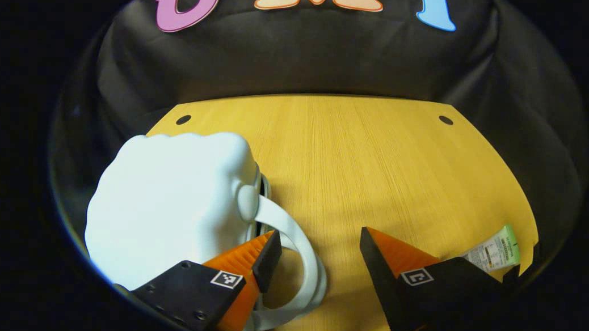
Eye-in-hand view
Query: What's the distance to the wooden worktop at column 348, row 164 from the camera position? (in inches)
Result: Close to 13 inches.
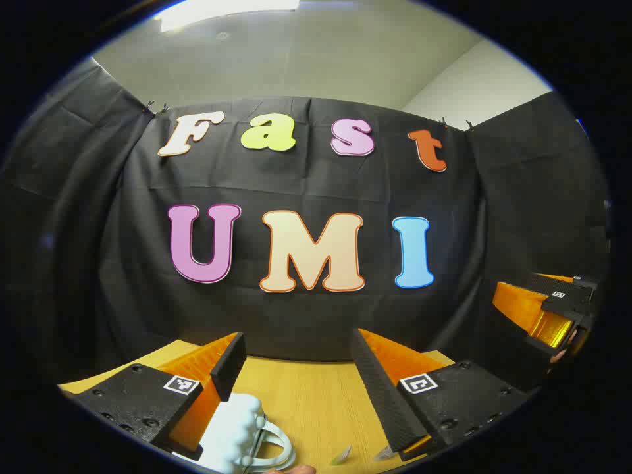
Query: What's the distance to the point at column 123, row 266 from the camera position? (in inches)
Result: Close to 22 inches.
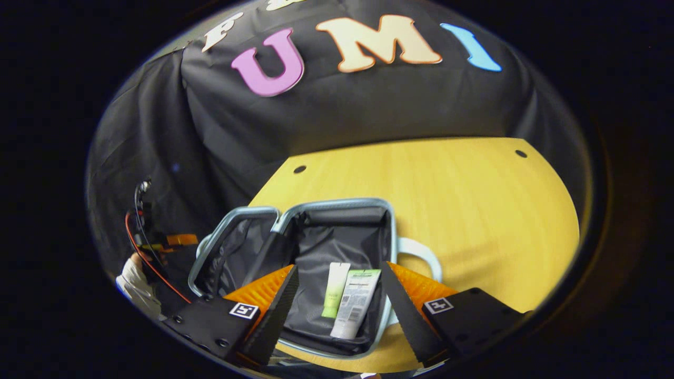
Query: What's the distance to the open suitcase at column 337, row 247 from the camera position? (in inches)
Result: Close to 13 inches.
